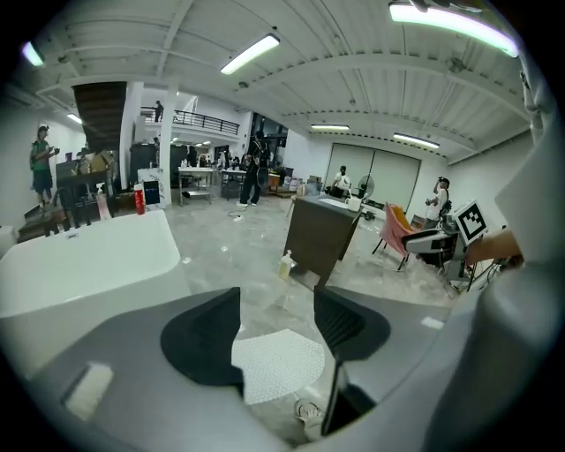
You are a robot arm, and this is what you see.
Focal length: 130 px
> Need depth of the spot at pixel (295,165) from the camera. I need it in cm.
580.6 cm
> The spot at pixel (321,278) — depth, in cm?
103.8 cm
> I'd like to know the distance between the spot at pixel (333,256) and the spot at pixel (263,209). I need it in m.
2.419 m
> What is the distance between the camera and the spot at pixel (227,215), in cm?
242.7 cm
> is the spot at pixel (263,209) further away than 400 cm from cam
no
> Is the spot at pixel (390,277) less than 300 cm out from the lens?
yes
